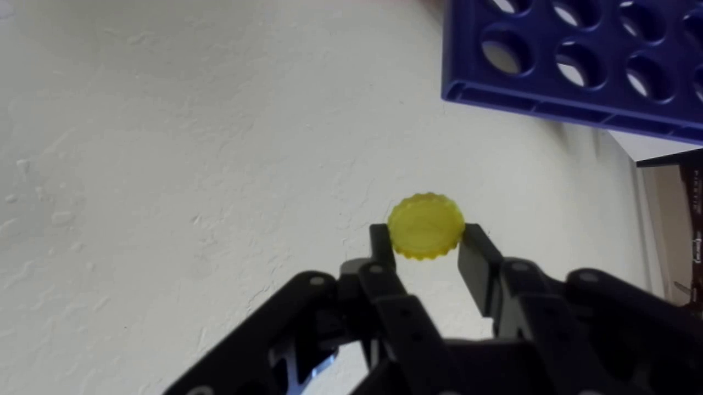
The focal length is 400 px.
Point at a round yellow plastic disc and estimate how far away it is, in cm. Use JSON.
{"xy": [425, 220], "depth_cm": 16.7}
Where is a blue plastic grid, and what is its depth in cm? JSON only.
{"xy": [626, 40], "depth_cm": 18.7}
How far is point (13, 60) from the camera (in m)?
0.182
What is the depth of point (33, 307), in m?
0.174
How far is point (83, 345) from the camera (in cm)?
18.4
